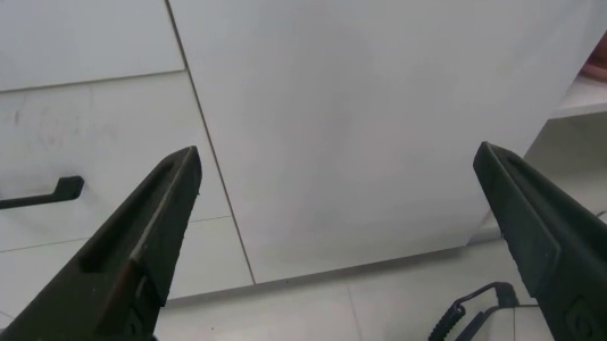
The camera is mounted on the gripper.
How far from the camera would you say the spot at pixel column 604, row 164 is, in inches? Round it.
31
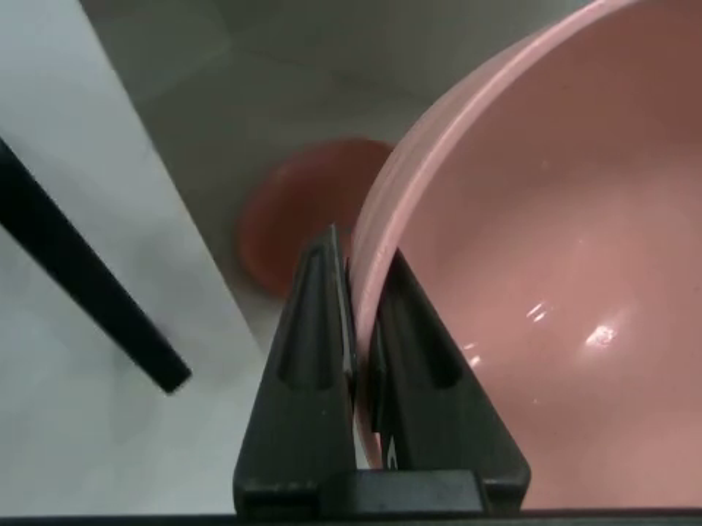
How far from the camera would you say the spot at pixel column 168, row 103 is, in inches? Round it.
26
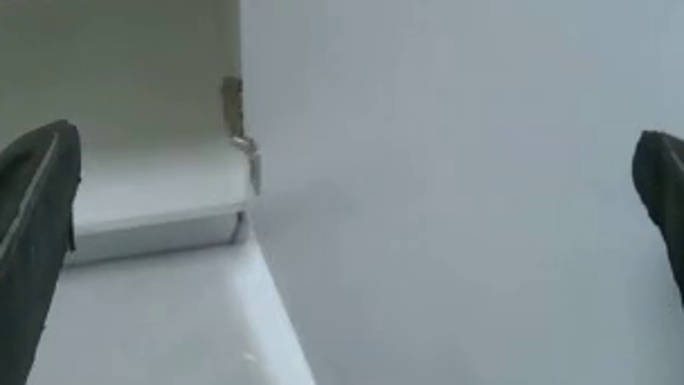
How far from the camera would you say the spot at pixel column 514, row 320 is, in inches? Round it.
11
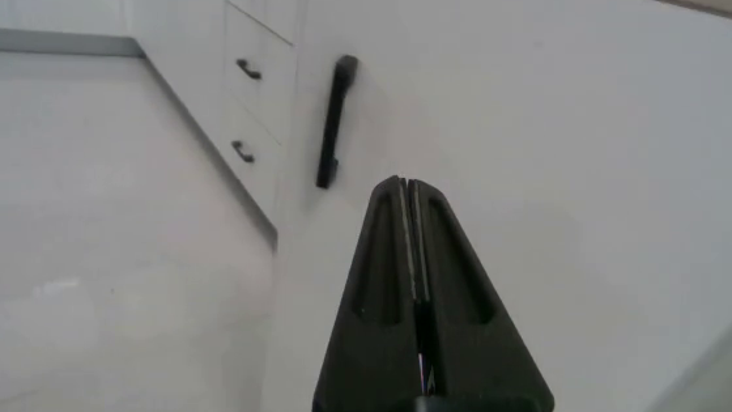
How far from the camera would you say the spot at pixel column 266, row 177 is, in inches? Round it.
40
